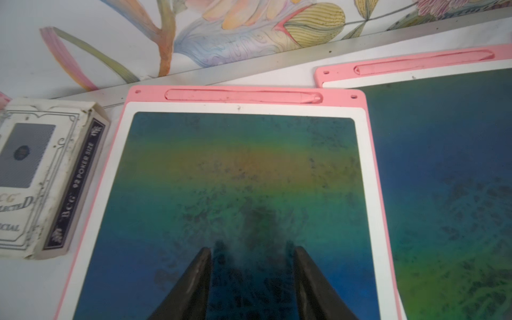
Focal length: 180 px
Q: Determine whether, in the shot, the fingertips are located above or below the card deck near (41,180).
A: below
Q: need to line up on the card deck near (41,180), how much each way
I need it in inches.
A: 5.3 in left, 0.9 in up
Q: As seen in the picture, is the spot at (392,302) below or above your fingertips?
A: below
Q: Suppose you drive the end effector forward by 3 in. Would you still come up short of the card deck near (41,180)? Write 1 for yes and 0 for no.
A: 0
